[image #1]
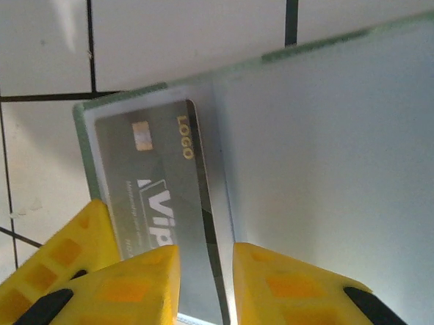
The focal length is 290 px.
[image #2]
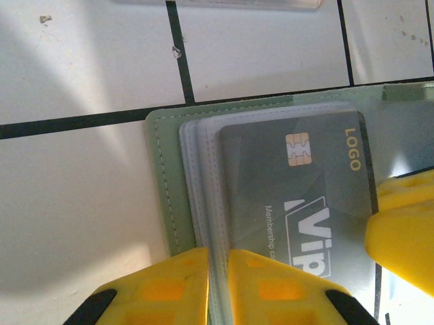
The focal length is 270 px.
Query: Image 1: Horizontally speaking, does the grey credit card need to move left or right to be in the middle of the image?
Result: right
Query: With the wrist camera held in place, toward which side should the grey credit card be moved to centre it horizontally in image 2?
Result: left
